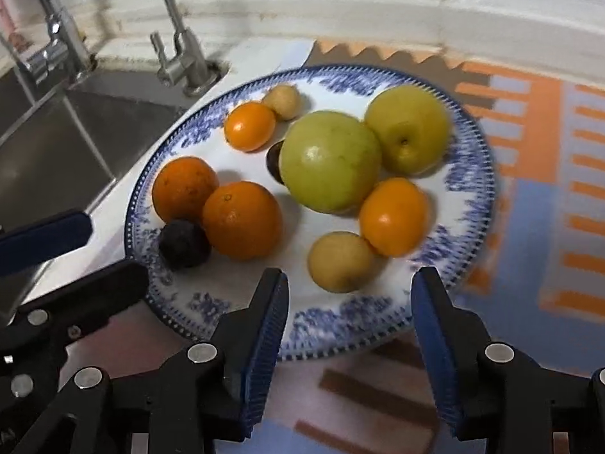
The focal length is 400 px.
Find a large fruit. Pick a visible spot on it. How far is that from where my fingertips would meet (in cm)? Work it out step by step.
Where the fingertips would meet: at (353, 281), depth ≈ 12.9 cm
Large fruit: at (331, 157), depth ≈ 17.4 cm
Ahead = object depth - fingertip depth = 17.4 - 12.9 = 4.5 cm
Right of the fingertips ≈ -0.9 cm
Down from the fingertips ≈ -4.3 cm
Total distance = sqrt(ahead^2 + right^2 + down^2) = sqrt(4.5^2 + (-0.9)^2 + (-4.3)^2) = 6.3 cm
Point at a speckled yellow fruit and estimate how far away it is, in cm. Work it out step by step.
Pixel: (341, 258)
Opposite edges: (318, 285), (364, 239)
Size in pixels = sqrt((364 - 318)^2 + (285 - 239)^2) = 65 px
True size ≈ 2.9 cm
Depth = focal length * true size / size in pixels = 400 * 2.9 / 65 = 17.8 cm
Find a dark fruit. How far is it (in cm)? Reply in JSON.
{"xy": [184, 247], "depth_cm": 18.0}
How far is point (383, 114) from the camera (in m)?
0.204
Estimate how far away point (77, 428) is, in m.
0.046
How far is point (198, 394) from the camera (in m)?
0.062
